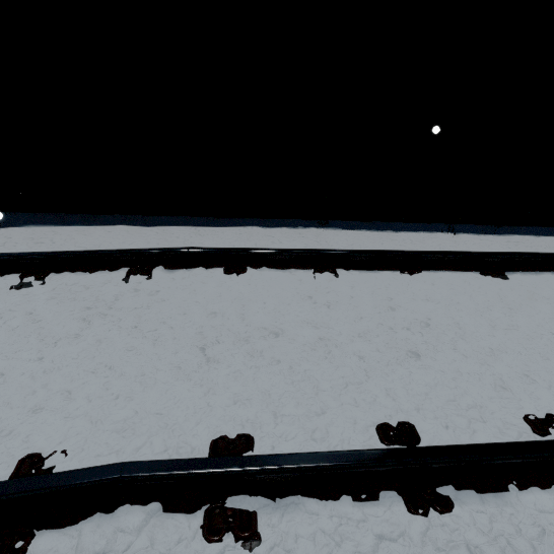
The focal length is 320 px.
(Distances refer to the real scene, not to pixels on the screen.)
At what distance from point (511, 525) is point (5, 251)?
431 centimetres

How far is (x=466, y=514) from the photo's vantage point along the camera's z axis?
1370mm

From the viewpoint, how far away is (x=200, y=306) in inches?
103

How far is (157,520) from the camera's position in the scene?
1.34 metres

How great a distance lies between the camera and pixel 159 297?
2.72 meters

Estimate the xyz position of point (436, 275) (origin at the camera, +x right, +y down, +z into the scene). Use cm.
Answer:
(162, -1, 322)

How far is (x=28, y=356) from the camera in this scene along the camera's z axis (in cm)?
210

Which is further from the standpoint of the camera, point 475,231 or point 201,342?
point 475,231

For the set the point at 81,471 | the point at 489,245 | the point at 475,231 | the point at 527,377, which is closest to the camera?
the point at 81,471

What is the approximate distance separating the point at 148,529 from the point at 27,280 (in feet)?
7.91

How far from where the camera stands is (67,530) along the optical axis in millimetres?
1309

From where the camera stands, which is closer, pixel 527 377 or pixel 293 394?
pixel 293 394

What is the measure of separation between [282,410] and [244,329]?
760 millimetres

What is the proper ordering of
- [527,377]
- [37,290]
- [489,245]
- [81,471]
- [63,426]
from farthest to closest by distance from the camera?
[489,245] → [37,290] → [527,377] → [63,426] → [81,471]

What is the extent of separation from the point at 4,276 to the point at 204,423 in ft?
7.83

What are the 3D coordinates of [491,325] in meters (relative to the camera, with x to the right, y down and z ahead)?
(1.75, 0.39, 2.59)

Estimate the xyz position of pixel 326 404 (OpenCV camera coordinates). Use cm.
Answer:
(28, 71, 183)

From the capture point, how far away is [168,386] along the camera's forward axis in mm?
1913

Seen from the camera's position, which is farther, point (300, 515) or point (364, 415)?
point (364, 415)

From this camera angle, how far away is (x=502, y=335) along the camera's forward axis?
8.12ft

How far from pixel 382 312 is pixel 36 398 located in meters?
2.34

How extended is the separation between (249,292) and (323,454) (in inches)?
63.8

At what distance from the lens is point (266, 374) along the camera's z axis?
2022 millimetres
